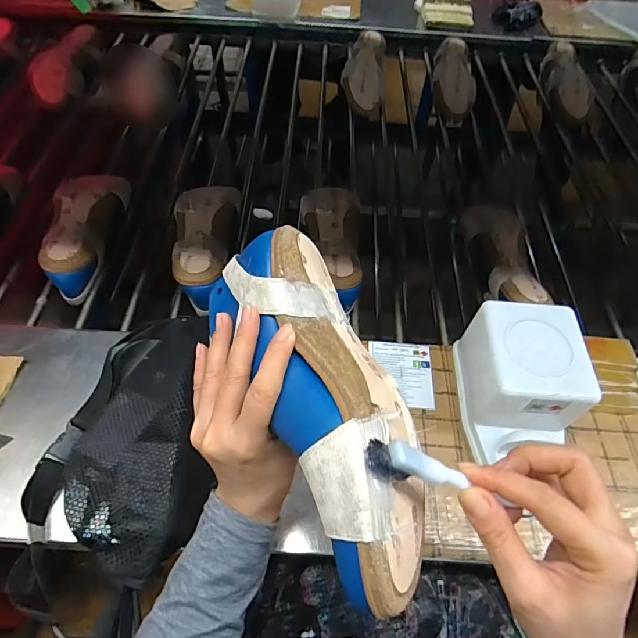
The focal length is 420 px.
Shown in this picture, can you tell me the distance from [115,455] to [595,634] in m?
0.358

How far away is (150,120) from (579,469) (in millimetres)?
1002

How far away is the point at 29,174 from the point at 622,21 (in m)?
1.473

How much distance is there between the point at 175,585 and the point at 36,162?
82.9 centimetres

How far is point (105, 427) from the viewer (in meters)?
0.394

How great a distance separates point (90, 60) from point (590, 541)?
117.1 centimetres

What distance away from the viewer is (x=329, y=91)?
121.0cm

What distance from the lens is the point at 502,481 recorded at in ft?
0.735

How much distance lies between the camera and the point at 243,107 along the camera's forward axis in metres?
1.363

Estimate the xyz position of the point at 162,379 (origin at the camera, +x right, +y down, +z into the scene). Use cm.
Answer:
(-15.6, 6.1, 42.5)

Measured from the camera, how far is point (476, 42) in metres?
1.129

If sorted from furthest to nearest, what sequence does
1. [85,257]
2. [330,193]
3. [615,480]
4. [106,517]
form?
[330,193], [85,257], [615,480], [106,517]

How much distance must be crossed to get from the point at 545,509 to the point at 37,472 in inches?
17.49

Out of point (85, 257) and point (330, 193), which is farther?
point (330, 193)

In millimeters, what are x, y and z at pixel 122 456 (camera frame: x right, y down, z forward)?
(-173, 121, 373)

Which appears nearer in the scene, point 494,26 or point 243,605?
point 243,605

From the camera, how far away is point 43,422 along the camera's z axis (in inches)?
18.08

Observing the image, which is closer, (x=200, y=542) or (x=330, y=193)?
(x=200, y=542)

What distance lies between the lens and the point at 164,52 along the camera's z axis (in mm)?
957

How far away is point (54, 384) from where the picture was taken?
0.484 m

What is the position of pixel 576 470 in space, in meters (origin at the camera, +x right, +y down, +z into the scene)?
(0.139, 0.082, 0.229)

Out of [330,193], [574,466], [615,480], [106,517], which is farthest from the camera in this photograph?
[330,193]

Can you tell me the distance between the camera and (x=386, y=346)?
530mm
